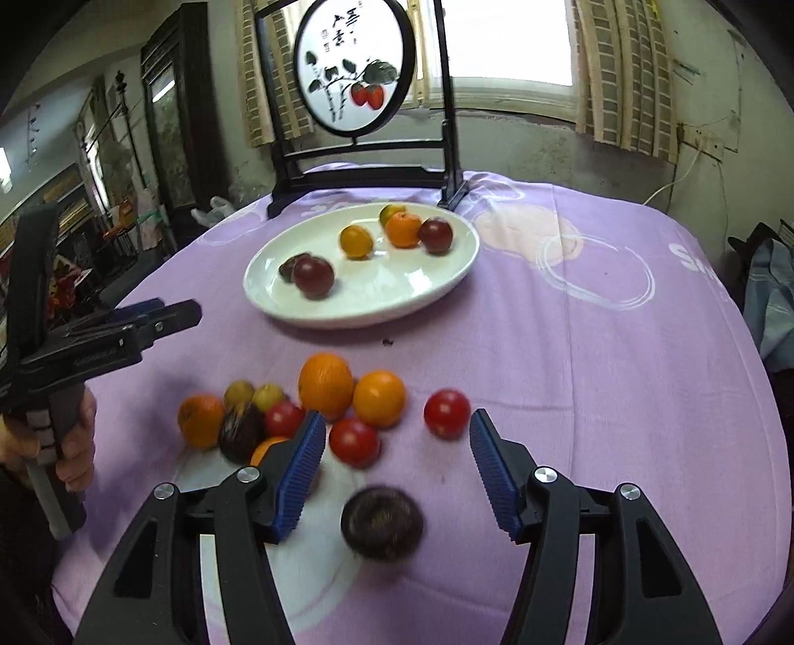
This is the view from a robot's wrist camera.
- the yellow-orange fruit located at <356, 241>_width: 3.8 cm
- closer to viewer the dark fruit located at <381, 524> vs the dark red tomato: the dark fruit
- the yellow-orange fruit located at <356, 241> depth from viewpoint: 32.3 cm
